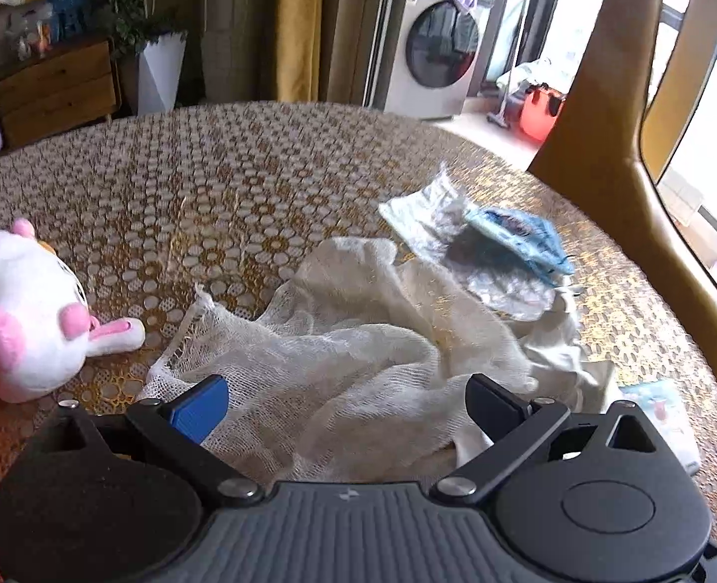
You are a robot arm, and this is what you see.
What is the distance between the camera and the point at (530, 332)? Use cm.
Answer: approx. 22.5cm
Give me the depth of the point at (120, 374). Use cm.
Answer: approx. 18.4cm
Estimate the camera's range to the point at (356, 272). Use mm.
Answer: approx. 234mm
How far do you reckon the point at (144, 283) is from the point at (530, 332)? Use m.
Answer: approx. 0.265m
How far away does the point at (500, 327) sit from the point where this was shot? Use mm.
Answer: approx. 198mm
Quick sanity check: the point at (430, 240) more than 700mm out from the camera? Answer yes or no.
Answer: no
